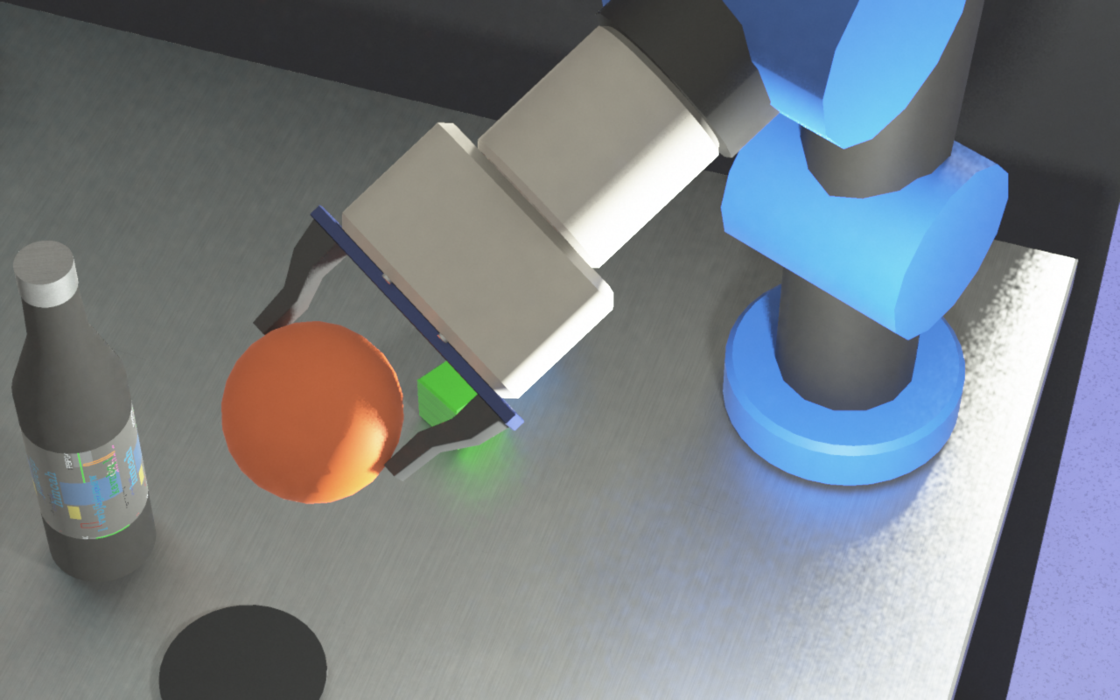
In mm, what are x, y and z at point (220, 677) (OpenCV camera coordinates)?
(-183, 177, 1460)

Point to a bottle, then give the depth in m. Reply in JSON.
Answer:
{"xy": [78, 426], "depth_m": 1.403}

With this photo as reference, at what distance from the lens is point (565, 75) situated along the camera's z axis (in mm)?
1089

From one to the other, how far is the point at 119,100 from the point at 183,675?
45.5cm

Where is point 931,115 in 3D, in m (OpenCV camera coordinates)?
(0.189, -0.120, 1.377)

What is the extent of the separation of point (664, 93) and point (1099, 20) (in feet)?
2.477

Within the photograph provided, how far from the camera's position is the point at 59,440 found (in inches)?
55.53

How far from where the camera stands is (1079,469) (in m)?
2.534

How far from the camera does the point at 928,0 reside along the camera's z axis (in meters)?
1.094

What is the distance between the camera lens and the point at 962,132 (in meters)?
1.867

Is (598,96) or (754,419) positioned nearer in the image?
(598,96)

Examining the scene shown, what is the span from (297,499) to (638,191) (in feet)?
0.608

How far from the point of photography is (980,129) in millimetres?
1859

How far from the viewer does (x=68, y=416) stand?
1398 millimetres

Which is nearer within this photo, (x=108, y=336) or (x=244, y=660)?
(x=244, y=660)

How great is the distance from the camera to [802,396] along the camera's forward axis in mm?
1546

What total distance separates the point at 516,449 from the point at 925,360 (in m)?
0.242

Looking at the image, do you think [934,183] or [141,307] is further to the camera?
[141,307]
